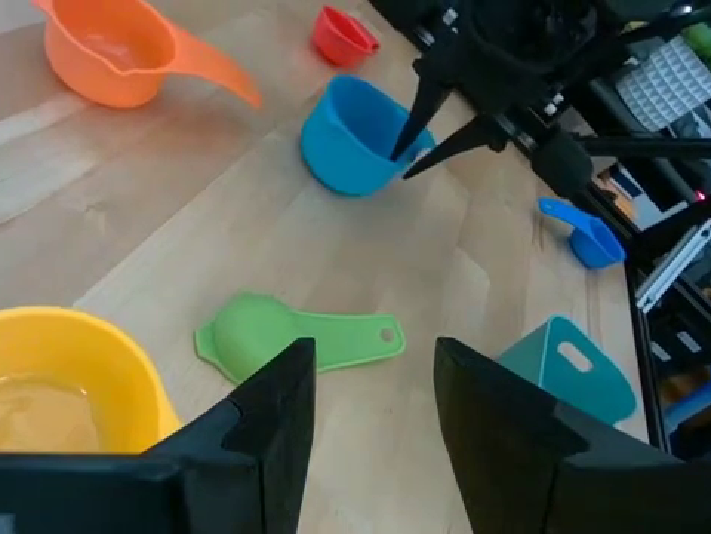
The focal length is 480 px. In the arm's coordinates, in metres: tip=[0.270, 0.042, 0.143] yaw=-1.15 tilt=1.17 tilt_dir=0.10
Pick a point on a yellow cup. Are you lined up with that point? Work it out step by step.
Yellow cup: pixel (6, 387)
Where the gripper would land if lowered vertically: (144, 505)
Error right in the picture ≈ -0.067 m
Error up in the picture ≈ 0.029 m
Picture right, in the arm's axes = (cos(yaw), sin(yaw)) = (cos(-1.15), sin(-1.15)) = (0.408, -0.913)
Picture up, in the arm's axes = (-sin(yaw), cos(yaw)) = (0.913, 0.408)
Move = error right × picture right + error up × picture up = -0.067 × (0.408, -0.913) + 0.029 × (0.913, 0.408) = (-0.001, 0.073) m
Target = tip + move = (0.270, 0.042) + (-0.001, 0.073) = (0.269, 0.115) m
Length of the move = √((-0.001)² + 0.073²) = 0.073 m
Lined up (within 0.02 m)? 0.073 ≥ 0.02, so no
